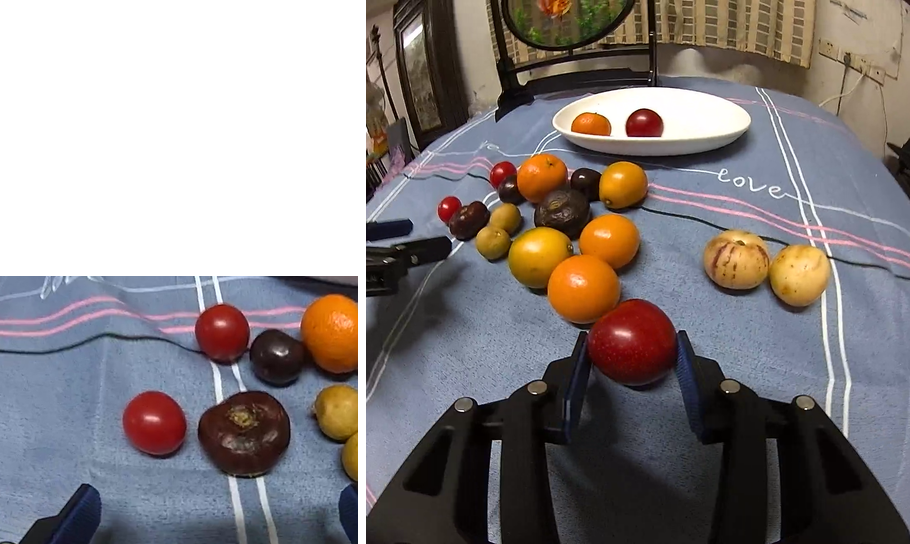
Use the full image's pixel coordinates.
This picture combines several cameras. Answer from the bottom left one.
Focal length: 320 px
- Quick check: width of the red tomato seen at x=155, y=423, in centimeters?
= 2.9
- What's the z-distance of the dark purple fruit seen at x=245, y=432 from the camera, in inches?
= 5.4
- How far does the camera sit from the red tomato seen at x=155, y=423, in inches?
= 5.3
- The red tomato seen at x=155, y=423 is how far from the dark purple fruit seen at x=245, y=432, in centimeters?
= 3.9
